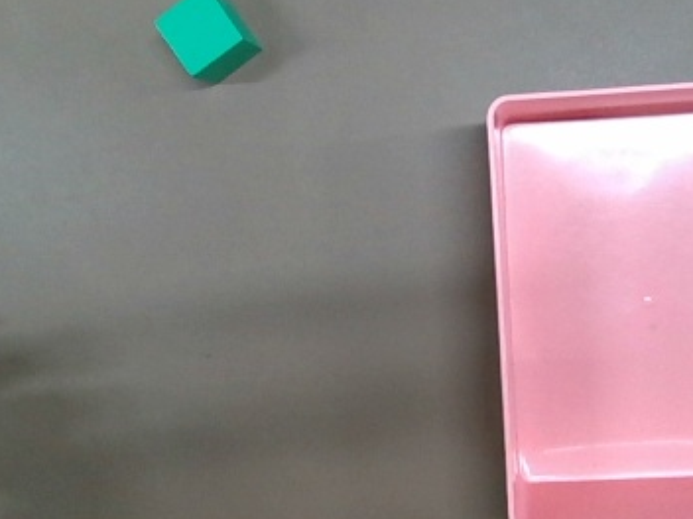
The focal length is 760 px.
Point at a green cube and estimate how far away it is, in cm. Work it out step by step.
Position in the image: (203, 28)
Opposite edges: (178, 55), (237, 13)
Size in pixels = sqrt((237 - 178)^2 + (55 - 13)^2) = 72 px
Real size ≈ 5.4 cm
Depth = focal length * real size / size in pixels = 760 * 5.4 / 72 = 57.0 cm
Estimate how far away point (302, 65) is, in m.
0.602
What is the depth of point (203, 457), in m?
0.668
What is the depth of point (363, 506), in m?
0.665
